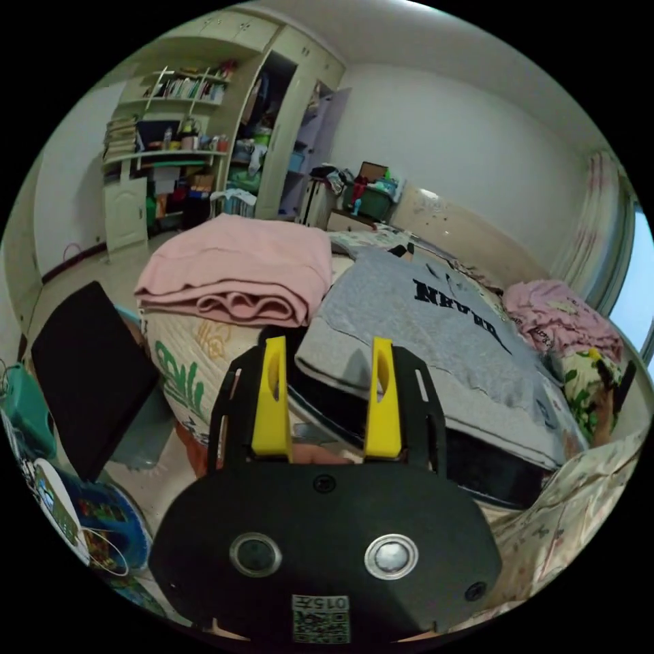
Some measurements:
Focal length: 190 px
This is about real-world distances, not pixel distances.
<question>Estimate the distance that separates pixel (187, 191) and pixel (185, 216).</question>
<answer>0.32 meters</answer>
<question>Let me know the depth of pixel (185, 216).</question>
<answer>1.68 meters</answer>
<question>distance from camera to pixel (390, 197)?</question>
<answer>1.91 meters</answer>
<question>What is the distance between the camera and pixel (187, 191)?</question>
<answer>1.47 meters</answer>
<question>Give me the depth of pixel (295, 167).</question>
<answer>2.28 meters</answer>
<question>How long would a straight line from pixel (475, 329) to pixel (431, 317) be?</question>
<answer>0.18 meters</answer>
